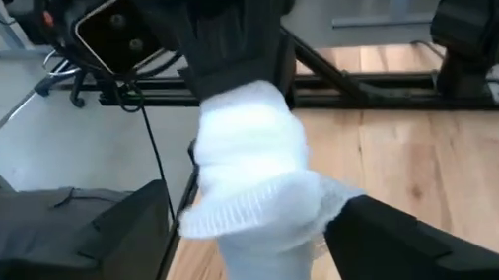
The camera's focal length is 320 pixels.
[request] For the fingertips to meet the roll @ 251,150, what sideways, vertical and forward/back shift is required, in cm?
[reply] 0 cm to the right / 2 cm up / 1 cm back
